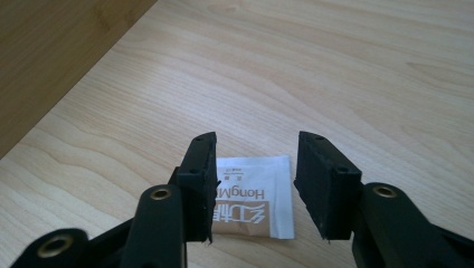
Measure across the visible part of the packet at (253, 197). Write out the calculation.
Physical span ≈ 4.7 cm
Edge pixels: (253, 158), (253, 235)
Apparent span = 235 − 158 = 77 px
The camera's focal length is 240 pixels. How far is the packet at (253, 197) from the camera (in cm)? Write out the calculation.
Depth = focal length × physical span ÷ apparent span = 240 × 4.7 ÷ 77 = 14.6 cm
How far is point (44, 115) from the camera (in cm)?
19.7
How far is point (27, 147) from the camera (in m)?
0.19
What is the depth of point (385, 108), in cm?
16.5
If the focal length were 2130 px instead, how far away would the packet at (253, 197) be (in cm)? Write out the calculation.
Depth = focal length × physical span ÷ apparent span = 2130 × 4.7 ÷ 77 = 130.0 cm
